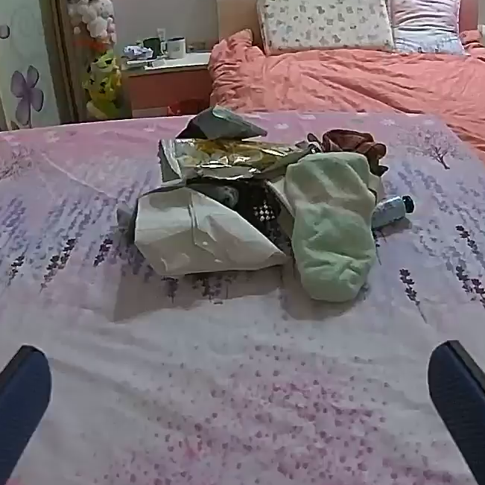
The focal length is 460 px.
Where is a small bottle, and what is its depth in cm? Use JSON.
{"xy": [394, 211], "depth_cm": 38.7}
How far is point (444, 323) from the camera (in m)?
0.291
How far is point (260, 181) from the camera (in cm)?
37.0
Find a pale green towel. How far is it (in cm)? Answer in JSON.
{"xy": [334, 224], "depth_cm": 32.9}
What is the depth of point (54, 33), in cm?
205.5
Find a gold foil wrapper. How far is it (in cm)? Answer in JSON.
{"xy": [230, 157], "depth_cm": 38.4}
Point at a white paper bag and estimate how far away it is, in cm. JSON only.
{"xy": [200, 239], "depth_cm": 33.1}
